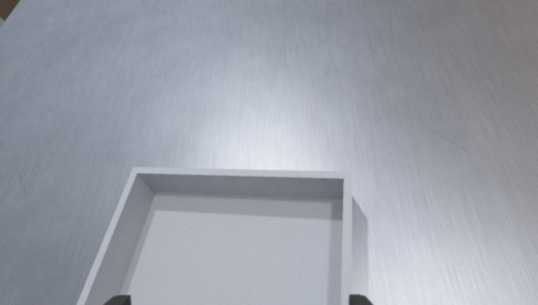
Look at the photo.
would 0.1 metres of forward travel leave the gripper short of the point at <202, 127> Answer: yep
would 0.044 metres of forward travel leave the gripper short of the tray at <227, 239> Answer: yep
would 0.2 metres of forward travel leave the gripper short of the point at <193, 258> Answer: nope
